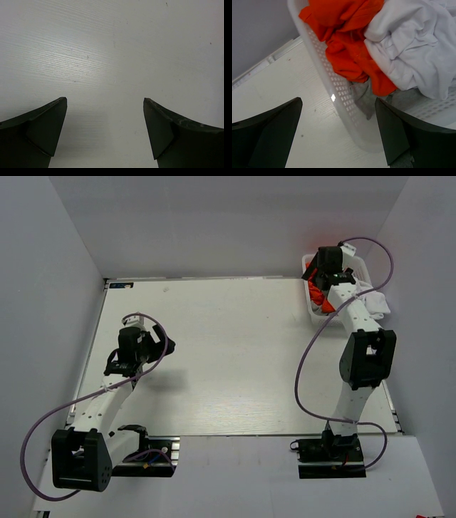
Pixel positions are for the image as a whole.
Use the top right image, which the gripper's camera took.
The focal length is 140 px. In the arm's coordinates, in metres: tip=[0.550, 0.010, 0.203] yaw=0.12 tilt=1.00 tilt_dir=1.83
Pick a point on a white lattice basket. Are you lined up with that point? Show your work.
White lattice basket: pixel (344, 94)
Spot straight below the gripper: (353, 100)
Gap right in the picture ≈ -0.015 m
Gap up in the picture ≈ 0.011 m
Picture right, in the arm's axes = (cos(yaw), sin(yaw)) = (cos(0.12), sin(0.12)) = (0.993, 0.120)
Picture up, in the arm's axes = (-sin(yaw), cos(yaw)) = (-0.120, 0.993)
Move = gap right × picture right + gap up × picture up = -0.015 × (0.993, 0.120) + 0.011 × (-0.120, 0.993) = (-0.016, 0.009) m
Goal = tip + move = (0.550, 0.010) + (-0.016, 0.009) = (0.534, 0.019) m
Length of the move = √((-0.016)² + 0.009²) = 0.018 m
Lined up (within 0.02 m)? 0.018 < 0.02, so yes
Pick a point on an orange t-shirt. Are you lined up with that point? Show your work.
Orange t-shirt: pixel (344, 42)
Spot straight below the gripper: (353, 100)
Gap right in the picture ≈ -0.012 m
Gap up in the picture ≈ 0.104 m
Picture right, in the arm's axes = (cos(yaw), sin(yaw)) = (cos(0.12), sin(0.12)) = (0.993, 0.120)
Picture up, in the arm's axes = (-sin(yaw), cos(yaw)) = (-0.120, 0.993)
Move = gap right × picture right + gap up × picture up = -0.012 × (0.993, 0.120) + 0.104 × (-0.120, 0.993) = (-0.024, 0.102) m
Goal = tip + move = (0.550, 0.010) + (-0.024, 0.102) = (0.526, 0.112) m
Length of the move = √((-0.024)² + 0.102²) = 0.105 m
Lined up (within 0.02 m)? 0.105 ≥ 0.02, so no
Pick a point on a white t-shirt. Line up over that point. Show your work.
White t-shirt: pixel (410, 45)
Spot straight below the gripper: (353, 100)
Gap right in the picture ≈ 0.097 m
Gap up in the picture ≈ 0.089 m
Picture right, in the arm's axes = (cos(yaw), sin(yaw)) = (cos(0.12), sin(0.12)) = (0.993, 0.120)
Picture up, in the arm's axes = (-sin(yaw), cos(yaw)) = (-0.120, 0.993)
Move = gap right × picture right + gap up × picture up = 0.097 × (0.993, 0.120) + 0.089 × (-0.120, 0.993) = (0.086, 0.100) m
Goal = tip + move = (0.550, 0.010) + (0.086, 0.100) = (0.636, 0.110) m
Length of the move = √(0.086² + 0.100²) = 0.132 m
Lined up before the move (within 0.02 m)? 0.132 ≥ 0.02, so no
